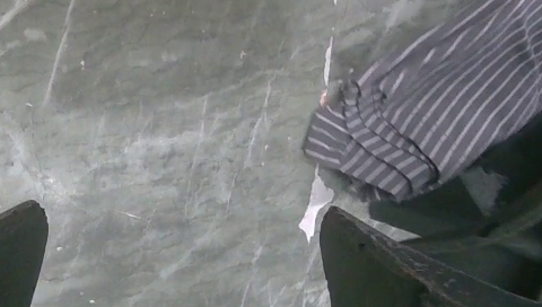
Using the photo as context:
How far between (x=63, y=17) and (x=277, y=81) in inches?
4.24

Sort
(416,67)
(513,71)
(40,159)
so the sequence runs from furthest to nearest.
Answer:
1. (513,71)
2. (416,67)
3. (40,159)

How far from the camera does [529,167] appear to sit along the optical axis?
0.830 feet

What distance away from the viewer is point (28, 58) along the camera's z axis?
0.649 feet

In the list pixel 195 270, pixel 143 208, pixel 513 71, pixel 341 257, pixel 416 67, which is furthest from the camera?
pixel 513 71

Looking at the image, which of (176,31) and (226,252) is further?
(226,252)

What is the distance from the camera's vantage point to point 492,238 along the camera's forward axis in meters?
0.19

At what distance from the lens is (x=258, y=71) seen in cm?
24.6

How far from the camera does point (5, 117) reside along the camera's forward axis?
0.657 ft

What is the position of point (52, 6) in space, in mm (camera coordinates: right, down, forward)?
(-93, -63, 196)

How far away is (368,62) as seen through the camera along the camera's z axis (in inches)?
10.69

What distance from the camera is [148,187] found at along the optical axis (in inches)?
9.39

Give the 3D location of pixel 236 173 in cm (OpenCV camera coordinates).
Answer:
(-1.9, 1.0, 25.7)

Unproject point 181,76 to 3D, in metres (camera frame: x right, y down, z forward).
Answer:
(-0.043, -0.037, 0.229)

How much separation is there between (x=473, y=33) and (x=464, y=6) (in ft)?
0.06

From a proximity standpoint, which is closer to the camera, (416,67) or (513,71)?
(416,67)

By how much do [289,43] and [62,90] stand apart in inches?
4.44

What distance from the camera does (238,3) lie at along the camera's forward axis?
23.1cm

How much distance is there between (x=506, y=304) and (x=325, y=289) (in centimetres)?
23.4

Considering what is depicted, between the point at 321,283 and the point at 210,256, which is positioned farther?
the point at 321,283

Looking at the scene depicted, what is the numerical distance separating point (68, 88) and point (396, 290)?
170mm

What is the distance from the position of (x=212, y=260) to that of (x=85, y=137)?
98 mm

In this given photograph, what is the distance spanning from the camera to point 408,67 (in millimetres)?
283
